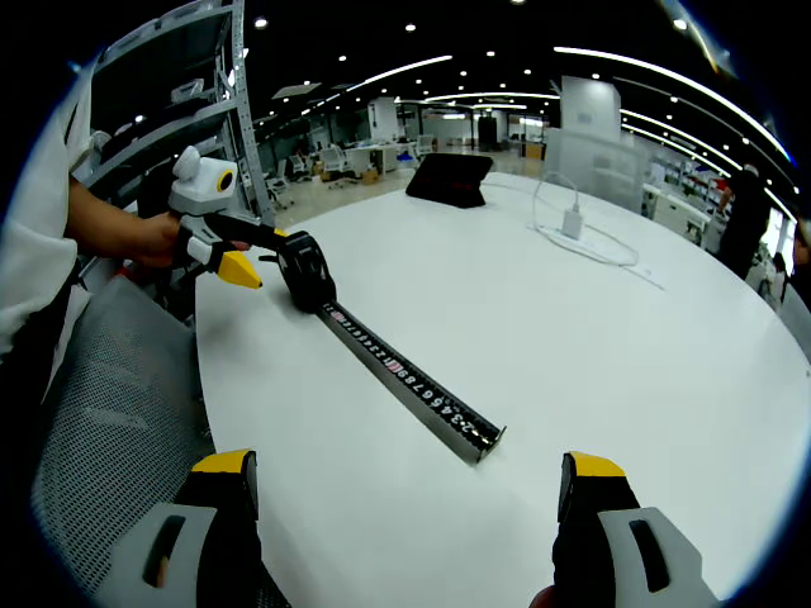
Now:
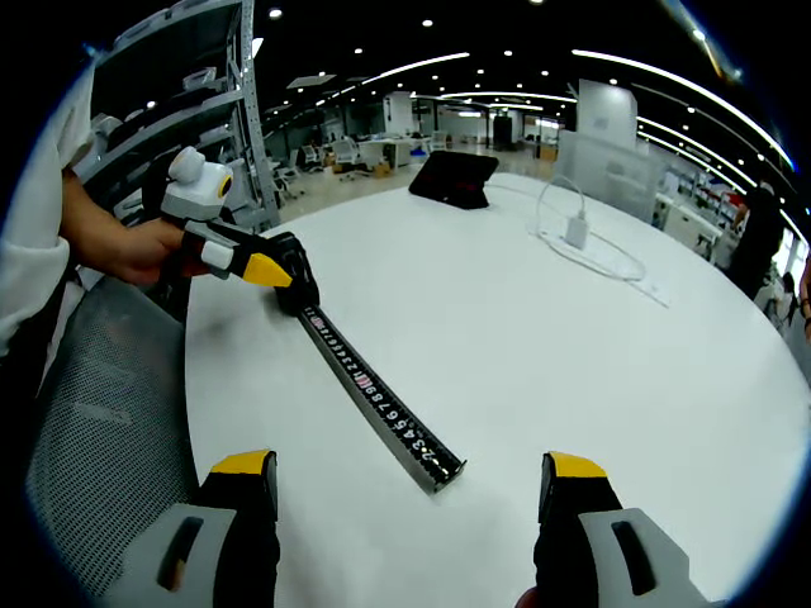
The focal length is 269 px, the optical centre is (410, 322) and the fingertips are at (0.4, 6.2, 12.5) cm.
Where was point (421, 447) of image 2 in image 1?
[459, 421]
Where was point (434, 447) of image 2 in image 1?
[472, 419]
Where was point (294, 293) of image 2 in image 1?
[311, 290]
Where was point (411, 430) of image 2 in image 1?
[447, 406]
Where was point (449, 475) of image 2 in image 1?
[489, 444]
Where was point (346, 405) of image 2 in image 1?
[375, 391]
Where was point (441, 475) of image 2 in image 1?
[483, 444]
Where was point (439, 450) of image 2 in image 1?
[477, 421]
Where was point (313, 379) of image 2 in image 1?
[338, 370]
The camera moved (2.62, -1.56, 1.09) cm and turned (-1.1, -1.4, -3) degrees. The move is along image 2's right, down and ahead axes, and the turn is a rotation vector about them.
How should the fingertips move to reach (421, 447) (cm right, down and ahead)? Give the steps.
Match in image 1: (459, 421)
Lens distortion: too large to triangulate
Depth ≈ 15.8 cm
Right of the camera ≈ 0.7 cm
Down from the camera ≈ 7.9 cm
From the fingertips = (right, down, depth) − fingertips = (0.7, 7.9, 15.8) − (0.4, 6.2, 12.5) = (0.3, 1.7, 3.3) cm
Between the fingers? no
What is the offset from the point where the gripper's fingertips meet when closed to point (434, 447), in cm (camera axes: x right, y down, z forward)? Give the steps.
Match in image 1: (472, 419)
Lens distortion: small
With the camera's turn undone = (472, 419) rotated by (1.1, 1.4, 3) degrees = (473, 417)
Shift in x = 473 − 434 = 39 px
Pixels from centre = 473 − 410 = 63 px
Depth = (focal length × move right − pixels from centre × move ahead) / shift = (269 × 2.62 − 63 × 1.09) / 39 = (704.78 − 68.67) / 39 = 636.11 / 39 = 16.3 cm
Right of the camera ≈ 1.6 cm
Down from the camera ≈ 8.2 cm
From the fingertips = (right, down, depth) − fingertips = (1.6, 8.2, 16.3) − (0.4, 6.2, 12.5) = (1.2, 2.0, 3.8) cm
Between the fingers? no
